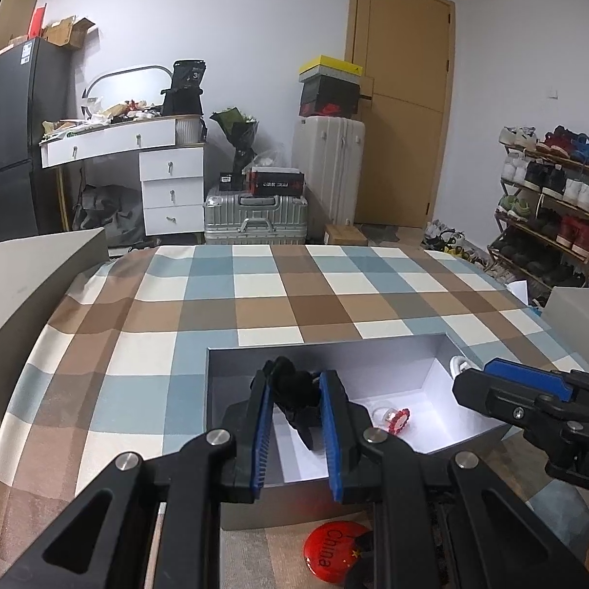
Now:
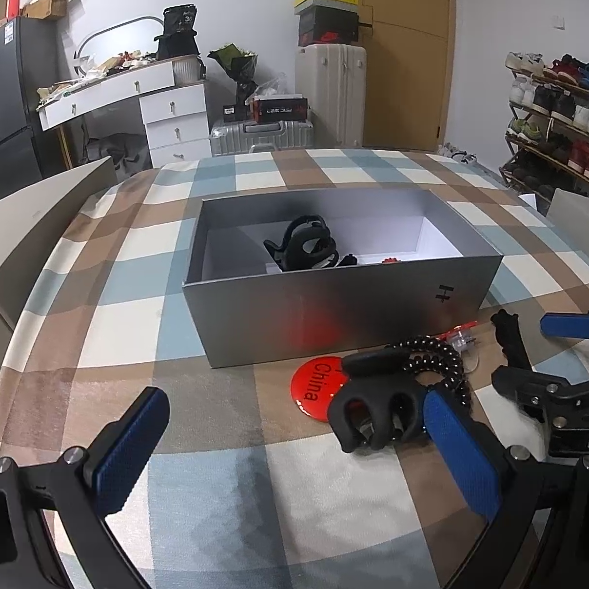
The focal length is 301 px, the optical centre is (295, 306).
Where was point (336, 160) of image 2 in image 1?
[337, 261]
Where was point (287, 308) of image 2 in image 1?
[309, 500]
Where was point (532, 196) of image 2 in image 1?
[523, 283]
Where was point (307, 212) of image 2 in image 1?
[320, 365]
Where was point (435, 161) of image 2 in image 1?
[435, 260]
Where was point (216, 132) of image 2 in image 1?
[211, 201]
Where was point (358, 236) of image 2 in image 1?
[367, 379]
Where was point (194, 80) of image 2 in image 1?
[195, 141]
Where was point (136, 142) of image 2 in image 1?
[131, 197]
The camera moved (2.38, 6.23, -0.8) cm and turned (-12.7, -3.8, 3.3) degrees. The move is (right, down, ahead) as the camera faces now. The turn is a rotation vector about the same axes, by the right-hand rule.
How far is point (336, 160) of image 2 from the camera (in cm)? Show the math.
In image 1: (337, 261)
Lens distortion: too large to triangulate
Estimated depth ≈ 45.7 cm
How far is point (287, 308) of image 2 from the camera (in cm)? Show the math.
In image 1: (309, 500)
Lens distortion: too large to triangulate
Estimated depth ≈ 14.8 cm
